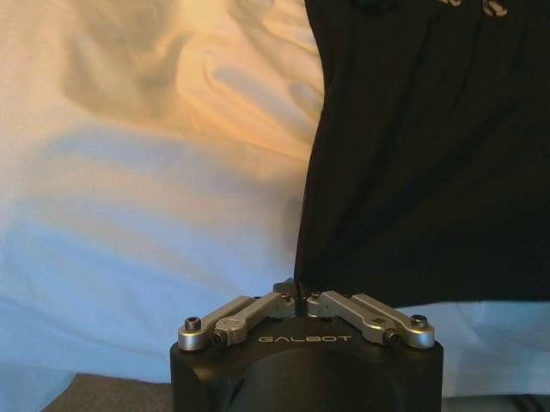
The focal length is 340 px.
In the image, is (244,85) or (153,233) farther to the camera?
(244,85)

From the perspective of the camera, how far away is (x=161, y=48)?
12.16 inches

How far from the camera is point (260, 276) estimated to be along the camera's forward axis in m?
0.261

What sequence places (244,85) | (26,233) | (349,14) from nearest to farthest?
(26,233), (244,85), (349,14)

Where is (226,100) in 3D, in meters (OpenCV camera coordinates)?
(-0.043, -0.094, 0.290)

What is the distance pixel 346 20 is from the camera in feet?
1.214

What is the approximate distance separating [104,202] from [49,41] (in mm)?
143

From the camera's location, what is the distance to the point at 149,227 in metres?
0.253

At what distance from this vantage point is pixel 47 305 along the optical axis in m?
0.253

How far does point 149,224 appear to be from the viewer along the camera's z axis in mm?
253

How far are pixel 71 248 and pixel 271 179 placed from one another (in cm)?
15.6

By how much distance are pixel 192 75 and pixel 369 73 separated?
0.171 metres

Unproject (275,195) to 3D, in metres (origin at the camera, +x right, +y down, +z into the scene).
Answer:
(-0.001, -0.012, 0.262)

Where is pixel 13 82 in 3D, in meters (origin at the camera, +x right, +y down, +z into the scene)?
(-0.199, -0.096, 0.254)

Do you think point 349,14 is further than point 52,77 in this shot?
Yes

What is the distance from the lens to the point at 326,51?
13.66 inches

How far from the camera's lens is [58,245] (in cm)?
24.7

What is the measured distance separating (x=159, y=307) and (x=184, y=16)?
0.271 metres

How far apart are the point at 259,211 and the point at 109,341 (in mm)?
155

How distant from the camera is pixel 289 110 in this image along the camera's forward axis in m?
0.288

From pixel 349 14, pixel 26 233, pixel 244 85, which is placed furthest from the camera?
pixel 349 14

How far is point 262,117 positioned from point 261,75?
1.56 inches

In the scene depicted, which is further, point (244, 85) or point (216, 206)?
point (244, 85)
